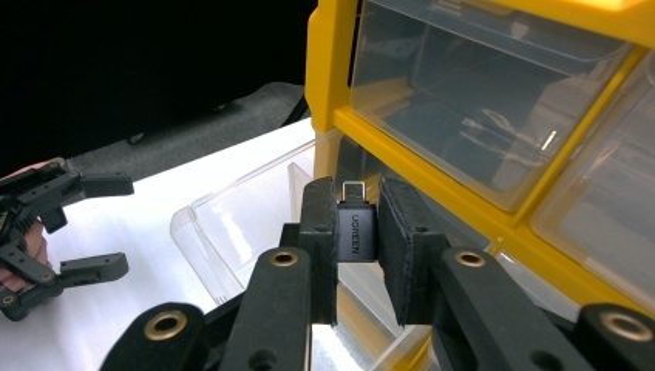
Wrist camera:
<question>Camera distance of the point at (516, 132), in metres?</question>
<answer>0.138 m</answer>
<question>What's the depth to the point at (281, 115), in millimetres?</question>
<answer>1652 mm</answer>
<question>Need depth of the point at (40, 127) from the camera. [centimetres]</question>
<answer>111.9 cm</answer>
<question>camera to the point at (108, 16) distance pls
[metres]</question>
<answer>1.046 m</answer>
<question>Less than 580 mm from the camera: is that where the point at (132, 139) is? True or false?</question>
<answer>false</answer>
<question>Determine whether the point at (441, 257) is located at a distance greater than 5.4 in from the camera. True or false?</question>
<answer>false</answer>
